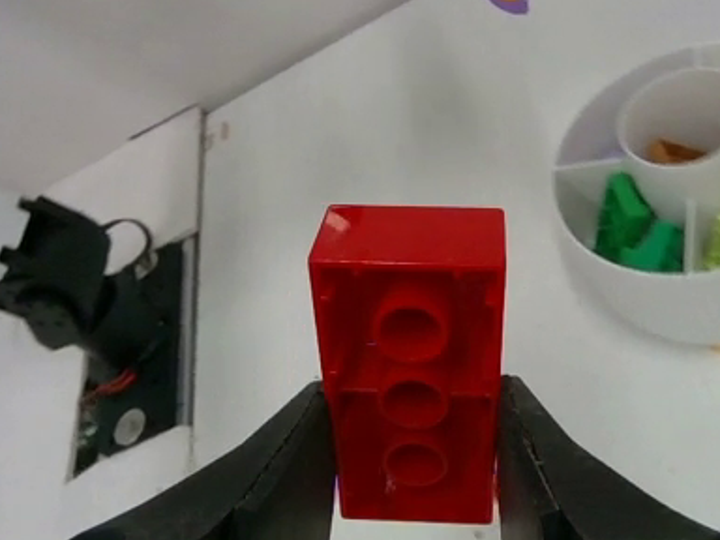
Question: Checking: how far is the spot at <387, 499> from the red brick near <409, 342>? Give it in cm.
Answer: 4.0

Question: Checking: how far is the spot at <552, 441> from the spot at <297, 402>? Give it in cm.
Answer: 4.7

Question: Checking: how far is the spot at <471, 66> from the spot at <557, 347>? Give it in cm.
Answer: 29.2

Question: Checking: how far is the spot at <632, 336> from the spot at <111, 381>? Give it in cm.
Answer: 42.8

Question: camera to the red brick near <409, 342> distance pls
Give it in cm.
Answer: 12.7

Question: i need the depth for the spot at <387, 499>
Give it in cm.
Answer: 14.8

Question: Less than 20 cm between the lens and the spot at <552, 441>?
Answer: Yes

